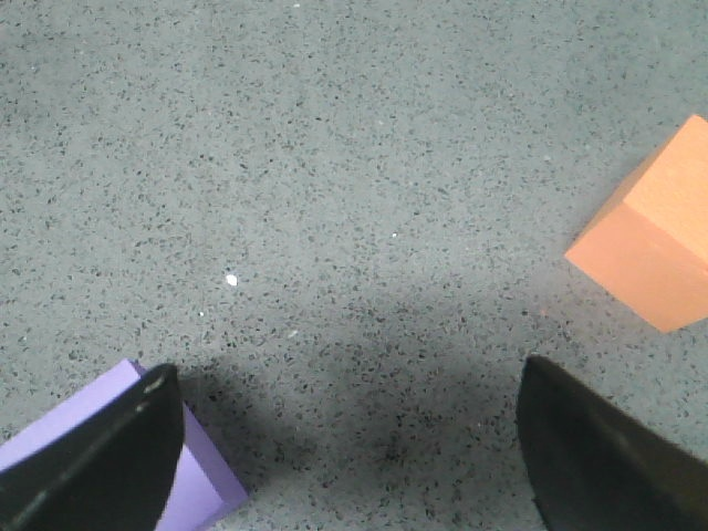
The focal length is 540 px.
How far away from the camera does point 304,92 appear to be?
1.002 feet

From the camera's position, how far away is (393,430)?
24.2 cm

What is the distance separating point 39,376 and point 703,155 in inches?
11.82

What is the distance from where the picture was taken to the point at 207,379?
245mm

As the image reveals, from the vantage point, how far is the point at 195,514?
6.75 inches

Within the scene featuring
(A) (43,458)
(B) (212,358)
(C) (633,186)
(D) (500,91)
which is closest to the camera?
(A) (43,458)

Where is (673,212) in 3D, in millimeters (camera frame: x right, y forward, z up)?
(128, 218, 16)

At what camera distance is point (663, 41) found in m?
0.333

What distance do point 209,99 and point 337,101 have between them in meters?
0.070

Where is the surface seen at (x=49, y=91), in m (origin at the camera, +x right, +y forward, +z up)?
(-0.163, 0.297, 0.087)

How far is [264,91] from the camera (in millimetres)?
304

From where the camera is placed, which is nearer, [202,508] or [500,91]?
[202,508]

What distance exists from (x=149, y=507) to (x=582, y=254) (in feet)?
0.744

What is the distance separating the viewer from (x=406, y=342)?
256 mm

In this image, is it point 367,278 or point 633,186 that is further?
point 367,278

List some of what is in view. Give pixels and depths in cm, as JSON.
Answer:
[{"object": "orange cube", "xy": [657, 232], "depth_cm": 21.8}, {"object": "lilac cube", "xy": [199, 485], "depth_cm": 17.5}]

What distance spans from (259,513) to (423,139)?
0.655 ft

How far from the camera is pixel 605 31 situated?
1.096 feet
